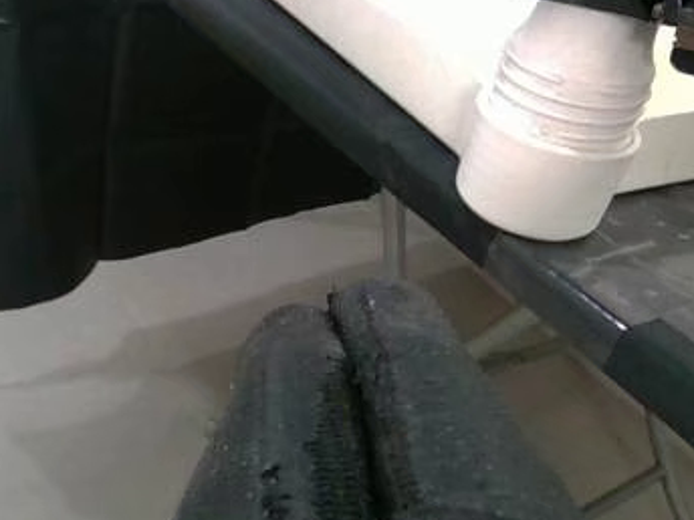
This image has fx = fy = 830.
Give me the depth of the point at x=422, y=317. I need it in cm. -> 8.5 cm
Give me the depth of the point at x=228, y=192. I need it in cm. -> 92.0 cm
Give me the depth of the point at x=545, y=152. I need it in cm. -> 27.5 cm
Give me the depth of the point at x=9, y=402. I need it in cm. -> 94.8 cm
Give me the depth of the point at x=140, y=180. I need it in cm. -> 85.1 cm
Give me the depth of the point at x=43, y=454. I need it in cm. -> 89.5 cm
